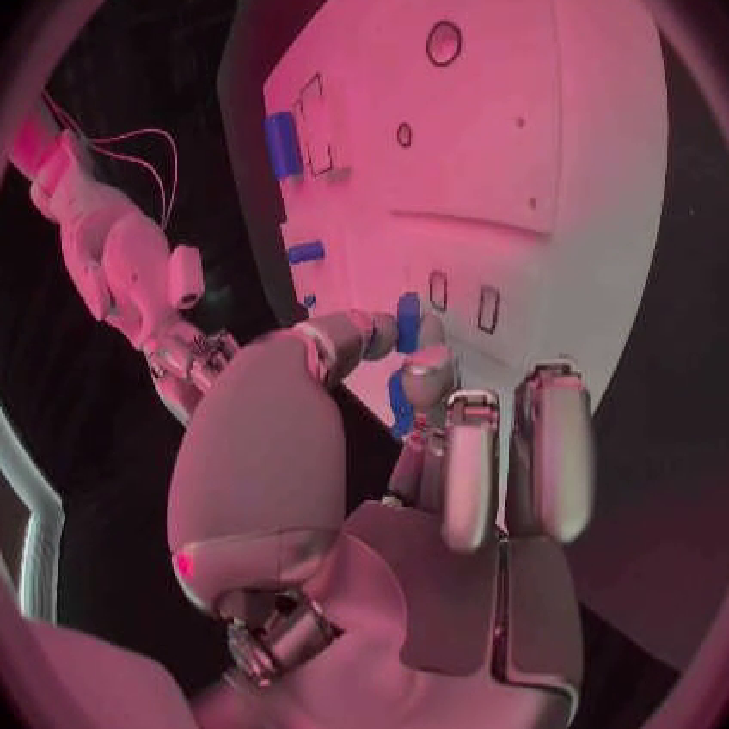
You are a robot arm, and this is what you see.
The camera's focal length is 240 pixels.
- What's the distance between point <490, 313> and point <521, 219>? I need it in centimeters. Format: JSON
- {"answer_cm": 5.1}
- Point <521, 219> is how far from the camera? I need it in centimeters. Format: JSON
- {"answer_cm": 8.8}
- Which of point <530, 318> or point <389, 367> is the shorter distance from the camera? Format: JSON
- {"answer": "point <530, 318>"}
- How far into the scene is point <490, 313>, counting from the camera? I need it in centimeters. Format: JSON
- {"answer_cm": 12.7}
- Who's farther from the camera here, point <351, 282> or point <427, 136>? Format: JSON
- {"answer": "point <351, 282>"}
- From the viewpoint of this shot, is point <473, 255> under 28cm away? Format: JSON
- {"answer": true}
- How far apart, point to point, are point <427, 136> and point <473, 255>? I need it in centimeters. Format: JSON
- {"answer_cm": 6.3}
